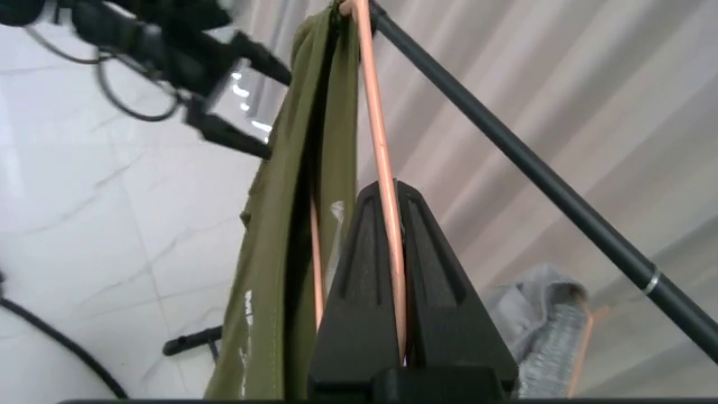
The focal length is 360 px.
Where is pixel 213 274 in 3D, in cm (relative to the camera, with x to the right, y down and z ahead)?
(-55.3, 27.4, 137.8)

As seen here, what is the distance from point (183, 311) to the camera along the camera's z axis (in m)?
1.23

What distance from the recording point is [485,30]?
3.604ft

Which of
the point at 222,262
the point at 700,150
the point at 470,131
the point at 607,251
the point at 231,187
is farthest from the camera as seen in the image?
the point at 231,187

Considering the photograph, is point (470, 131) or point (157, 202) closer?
point (470, 131)

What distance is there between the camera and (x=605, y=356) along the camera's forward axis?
0.95 metres

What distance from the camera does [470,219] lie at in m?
1.21

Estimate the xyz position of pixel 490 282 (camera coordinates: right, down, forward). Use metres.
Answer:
(0.431, 0.260, 1.182)

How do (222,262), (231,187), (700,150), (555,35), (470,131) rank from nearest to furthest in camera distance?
(700,150) → (555,35) → (470,131) → (222,262) → (231,187)

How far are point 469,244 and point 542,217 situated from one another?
27.2 centimetres

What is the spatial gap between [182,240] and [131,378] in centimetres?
52.6

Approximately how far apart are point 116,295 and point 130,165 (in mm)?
640

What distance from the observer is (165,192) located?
1.54 meters

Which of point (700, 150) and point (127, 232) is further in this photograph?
point (127, 232)

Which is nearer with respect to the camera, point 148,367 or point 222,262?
point 148,367

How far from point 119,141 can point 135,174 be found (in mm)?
219

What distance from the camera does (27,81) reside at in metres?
1.65

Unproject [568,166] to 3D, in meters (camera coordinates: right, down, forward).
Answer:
(0.554, -0.095, 0.955)

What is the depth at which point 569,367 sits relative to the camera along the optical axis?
404 mm

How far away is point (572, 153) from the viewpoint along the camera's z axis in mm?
944

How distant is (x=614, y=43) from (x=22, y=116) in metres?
2.12

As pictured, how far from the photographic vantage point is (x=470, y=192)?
1.20 meters

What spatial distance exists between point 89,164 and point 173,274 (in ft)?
2.07
